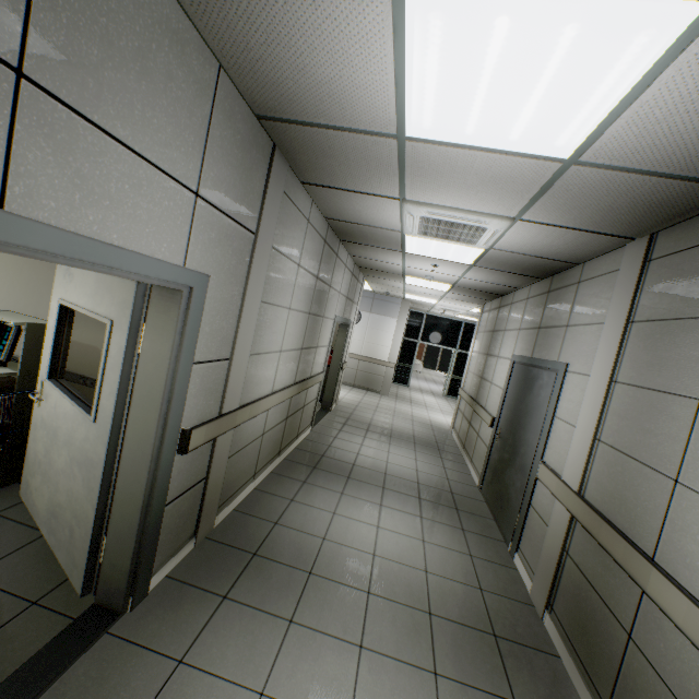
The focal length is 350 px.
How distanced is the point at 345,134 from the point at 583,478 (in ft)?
10.5

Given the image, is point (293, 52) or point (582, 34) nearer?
point (582, 34)

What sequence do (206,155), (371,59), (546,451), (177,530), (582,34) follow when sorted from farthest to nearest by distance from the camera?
(546,451), (177,530), (206,155), (371,59), (582,34)

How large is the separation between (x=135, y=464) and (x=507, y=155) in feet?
9.61

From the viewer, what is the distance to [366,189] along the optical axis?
3125 millimetres

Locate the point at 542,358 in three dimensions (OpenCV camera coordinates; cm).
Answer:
(238, 11, 432)

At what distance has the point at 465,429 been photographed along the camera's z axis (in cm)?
742

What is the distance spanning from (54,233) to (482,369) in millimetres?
7150

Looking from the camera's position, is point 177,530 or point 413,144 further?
point 177,530

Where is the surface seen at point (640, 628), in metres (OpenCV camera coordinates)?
(1.68, 1.61, 2.02)

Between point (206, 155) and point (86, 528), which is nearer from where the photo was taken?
point (206, 155)

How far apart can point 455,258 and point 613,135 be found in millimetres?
3073

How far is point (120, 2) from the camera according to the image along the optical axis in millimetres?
1307

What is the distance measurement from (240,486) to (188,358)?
204 cm

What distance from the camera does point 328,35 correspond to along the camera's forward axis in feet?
5.00

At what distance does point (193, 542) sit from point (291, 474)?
1.77 metres

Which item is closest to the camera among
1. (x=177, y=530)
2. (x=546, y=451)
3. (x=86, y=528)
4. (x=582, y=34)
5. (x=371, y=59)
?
(x=582, y=34)

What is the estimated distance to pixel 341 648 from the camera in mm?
2299

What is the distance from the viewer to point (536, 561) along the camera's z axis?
3.32 m

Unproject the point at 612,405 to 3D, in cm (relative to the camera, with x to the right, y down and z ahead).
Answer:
(207, 44, 276)

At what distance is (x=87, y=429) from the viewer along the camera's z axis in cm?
231

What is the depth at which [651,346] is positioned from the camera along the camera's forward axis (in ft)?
8.13

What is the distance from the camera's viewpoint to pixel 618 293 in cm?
297
